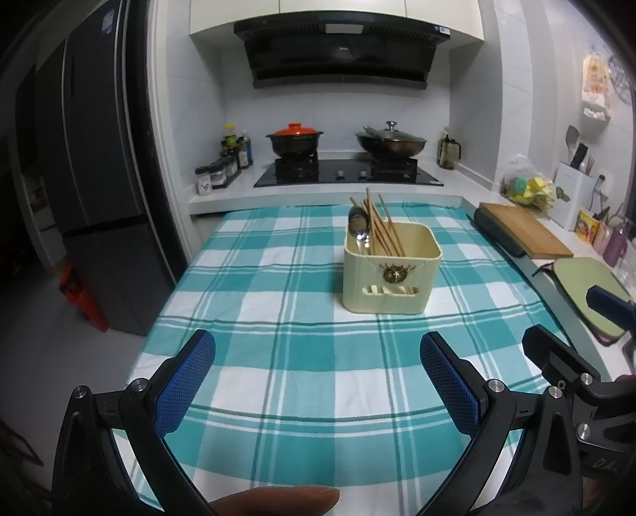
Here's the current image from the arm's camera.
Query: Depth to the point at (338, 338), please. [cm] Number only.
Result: 38.7
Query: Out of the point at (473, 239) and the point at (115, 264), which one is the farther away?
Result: point at (115, 264)
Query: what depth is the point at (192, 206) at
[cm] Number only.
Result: 81.8
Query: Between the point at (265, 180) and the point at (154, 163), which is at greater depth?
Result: point at (265, 180)
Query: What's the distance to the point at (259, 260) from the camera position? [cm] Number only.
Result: 58.2
